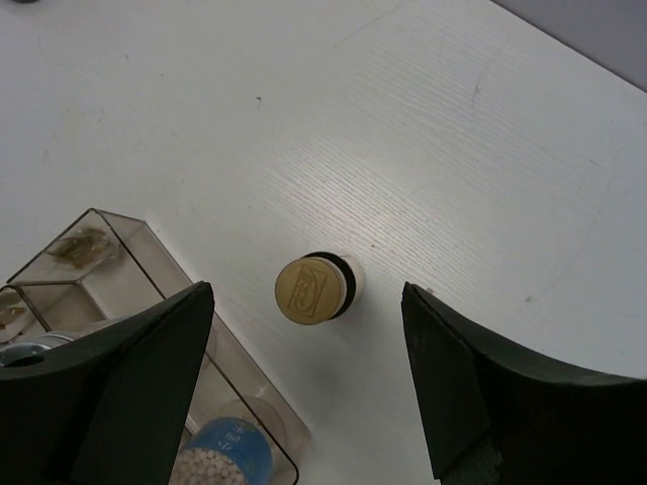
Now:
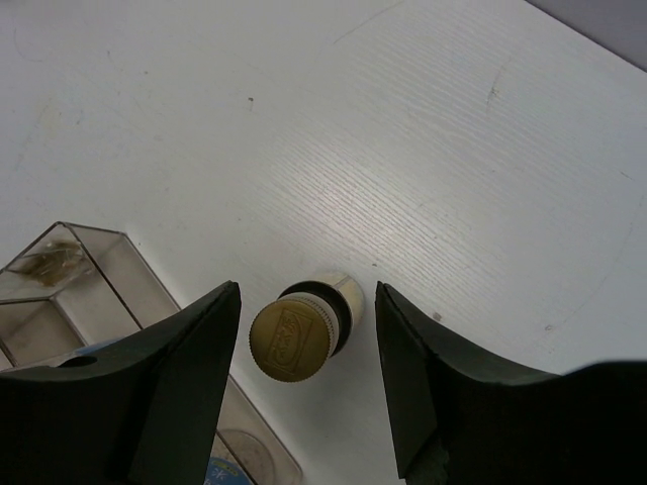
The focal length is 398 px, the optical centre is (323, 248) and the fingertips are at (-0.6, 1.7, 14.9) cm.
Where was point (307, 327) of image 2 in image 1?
[322, 280]
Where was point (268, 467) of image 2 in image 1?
[279, 428]
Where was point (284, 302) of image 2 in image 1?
[303, 261]
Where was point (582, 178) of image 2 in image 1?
[556, 166]
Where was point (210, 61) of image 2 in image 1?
[221, 63]
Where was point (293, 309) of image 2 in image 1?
[311, 266]
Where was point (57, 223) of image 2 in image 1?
[90, 210]
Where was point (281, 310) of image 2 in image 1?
[301, 267]
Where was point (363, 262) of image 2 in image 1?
[363, 244]
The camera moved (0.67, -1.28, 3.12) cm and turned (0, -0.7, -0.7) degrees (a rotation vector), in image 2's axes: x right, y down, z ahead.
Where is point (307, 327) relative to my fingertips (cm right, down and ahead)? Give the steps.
Same point in image 1: (322, 280)
Lens distortion: small
Without the rotation = (322, 280) rotated by (0, 0.7, 0.7) degrees = (326, 280)
Disparity in y = 280 - 327 = -47 px
Pixels from centre = 280 - 248 = 32 px
Depth = (focal length * move down - pixels from centre * move ahead) / disparity = (398 * (-1.28) - 32 * 3.12) / (-47) = (-509.44 - 99.84) / (-47) = -609.28 / (-47) = 13.0 cm
Right of the camera = (x - centre x) * depth / focal length = (307 - 323) * 13.0 / 398 = -0.5 cm
Down from the camera = (y - centre y) * depth / focal length = (327 - 248) * 13.0 / 398 = 2.6 cm
From the fingertips = (right, down, depth) - fingertips = (-0.5, 2.6, 13.0) - (-0.6, 1.7, 14.9) = (0.1, 0.9, -1.9) cm
Would closing now pinch that exact spot? yes
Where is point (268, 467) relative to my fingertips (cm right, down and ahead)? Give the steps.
Same point in image 1: (279, 428)
Lens distortion: small
Without the rotation = (279, 428) rotated by (0, 0.7, 0.7) degrees = (282, 427)
Disparity in y = 427 - 467 = -40 px
Pixels from centre = 427 - 248 = 179 px
Depth = (focal length * move down - pixels from centre * move ahead) / disparity = (398 * (-1.28) - 179 * 3.12) / (-40) = (-509.44 - 558.48) / (-40) = -1067.92 / (-40) = 26.7 cm
Right of the camera ~ -3.8 cm
Down from the camera ~ 14.8 cm
From the fingertips = (right, down, depth) - fingertips = (-3.8, 14.8, 26.7) - (-0.6, 1.7, 14.9) = (-3.2, 13.1, 11.8) cm
Would closing now pinch that exact spot? no
